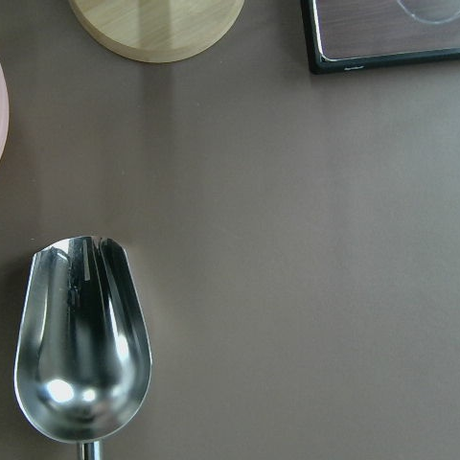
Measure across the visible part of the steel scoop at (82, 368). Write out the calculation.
True span ≈ 14.6 cm
Opposite edges: (72, 442), (101, 239)
Span in the image = √((101 − 72)² + (442 − 239)²) = 205 px
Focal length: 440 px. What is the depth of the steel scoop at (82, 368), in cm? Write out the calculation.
Distance = focal length × true span / span in the image = 440 × 14.6 / 205 = 31.3 cm
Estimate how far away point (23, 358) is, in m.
0.32
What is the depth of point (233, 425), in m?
0.35
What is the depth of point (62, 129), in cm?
35.7
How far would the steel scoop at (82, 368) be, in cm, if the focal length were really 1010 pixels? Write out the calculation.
Distance = focal length × true span / span in the image = 1010 × 14.6 / 205 = 71.9 cm
